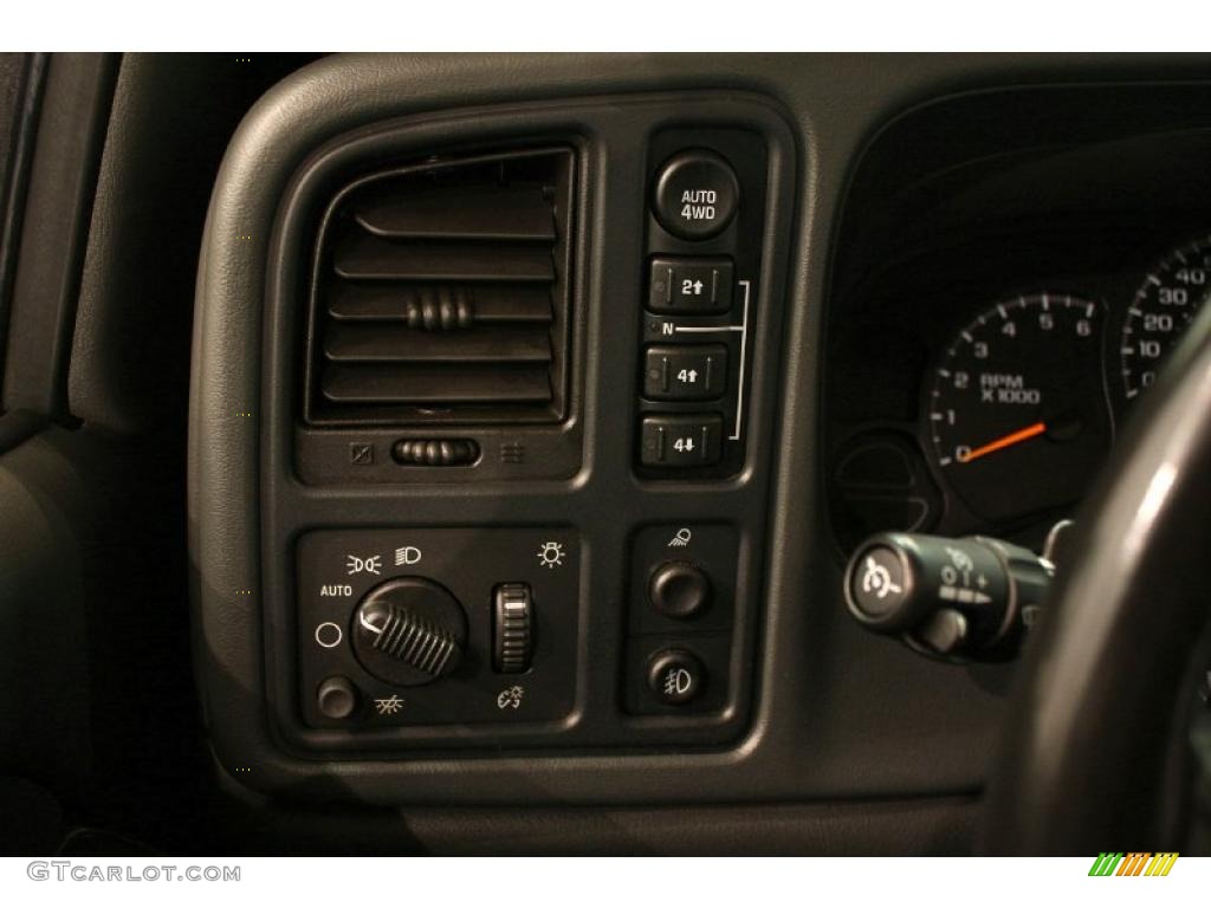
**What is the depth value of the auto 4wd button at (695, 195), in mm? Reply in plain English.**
Seen from the camera, the auto 4wd button at (695, 195) lies at a depth of 703 millimetres.

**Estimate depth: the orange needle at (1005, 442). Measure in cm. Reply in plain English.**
In this image, the depth of the orange needle at (1005, 442) is roughly 79.2 centimetres.

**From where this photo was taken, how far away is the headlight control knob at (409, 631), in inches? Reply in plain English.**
The z-distance from the camera to the headlight control knob at (409, 631) is 28.3 inches.

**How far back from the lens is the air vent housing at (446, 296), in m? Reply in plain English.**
The distance between the lens and the air vent housing at (446, 296) is 0.717 metres.

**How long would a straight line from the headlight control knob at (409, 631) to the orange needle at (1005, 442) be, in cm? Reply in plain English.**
In the real scene, the headlight control knob at (409, 631) and the orange needle at (1005, 442) are separated by 25.6 centimetres, point to point.

